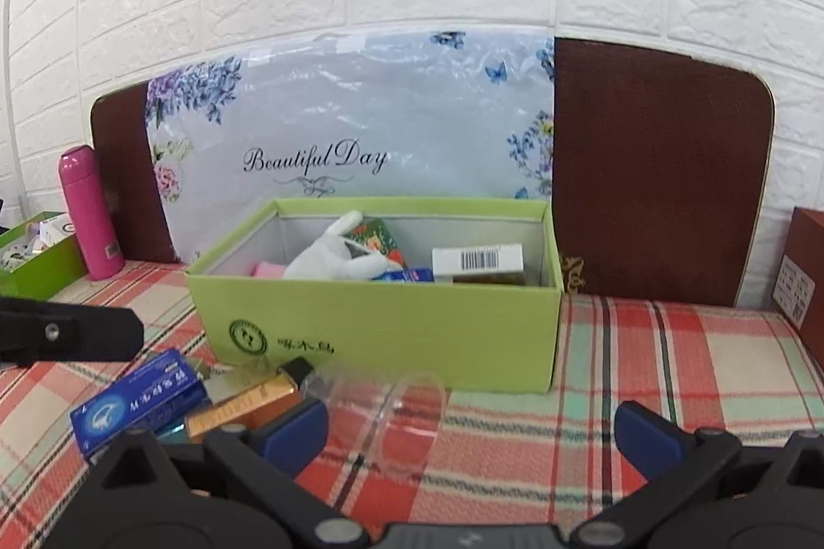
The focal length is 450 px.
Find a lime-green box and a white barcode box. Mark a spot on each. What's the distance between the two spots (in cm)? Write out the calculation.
Lime-green box: pixel (377, 325), depth ≈ 29.1 cm
White barcode box: pixel (477, 259), depth ≈ 32.0 cm
Gap across the image ≈ 8.0 cm
Depth gap = 32.0 − 29.1 = 2.9 cm
Straight-line distance = √(gap across the image² + depth gap²) = √(8.0² + 2.9²) = 8.5 cm
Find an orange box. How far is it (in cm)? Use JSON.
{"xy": [245, 403], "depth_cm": 26.0}
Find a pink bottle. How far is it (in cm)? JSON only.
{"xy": [91, 210], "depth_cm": 45.1}
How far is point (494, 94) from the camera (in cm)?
36.5
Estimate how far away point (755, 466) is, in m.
0.073
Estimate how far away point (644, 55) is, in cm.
32.6
